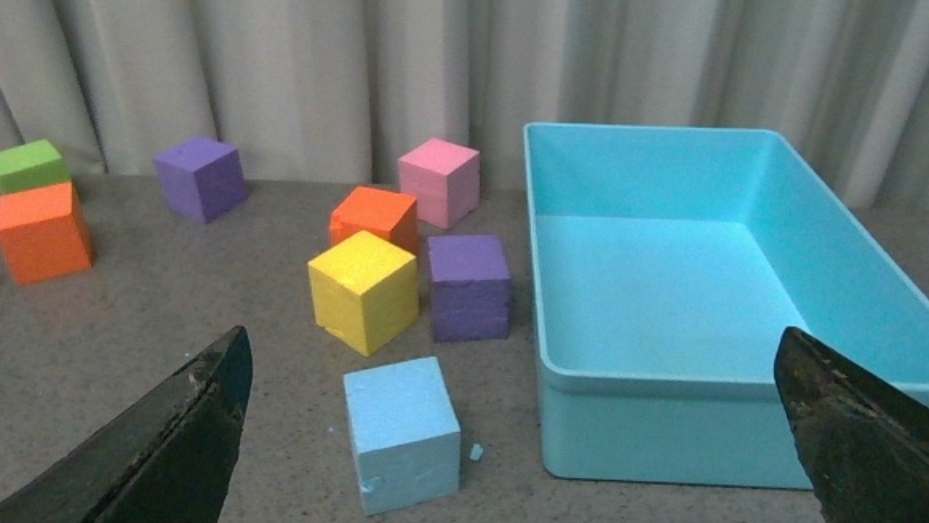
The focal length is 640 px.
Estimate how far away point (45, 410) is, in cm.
41.6
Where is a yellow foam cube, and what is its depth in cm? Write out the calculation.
Position in the image: (363, 282)
Opposite edges: (317, 324), (414, 256)
Size in the image = sqrt((414 - 317)^2 + (324 - 256)^2) = 118 px
Actual size: about 9.1 cm
Distance = focal length * actual size / size in the image = 640 * 9.1 / 118 = 49.4 cm
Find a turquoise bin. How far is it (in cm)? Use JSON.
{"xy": [637, 266], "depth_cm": 56.9}
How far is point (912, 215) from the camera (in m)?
0.670
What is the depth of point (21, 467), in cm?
38.0
